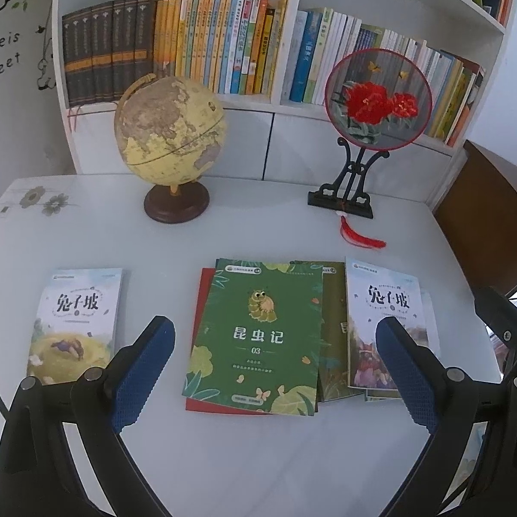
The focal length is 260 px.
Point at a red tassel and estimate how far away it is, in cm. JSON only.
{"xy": [351, 236], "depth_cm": 53.1}
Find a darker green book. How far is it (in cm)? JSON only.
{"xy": [256, 345], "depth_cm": 32.9}
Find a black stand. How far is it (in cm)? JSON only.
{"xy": [325, 198], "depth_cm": 58.1}
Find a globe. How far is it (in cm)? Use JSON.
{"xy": [170, 124], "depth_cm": 32.1}
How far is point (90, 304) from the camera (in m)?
0.34
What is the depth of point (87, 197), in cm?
49.4
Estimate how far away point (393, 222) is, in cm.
59.6
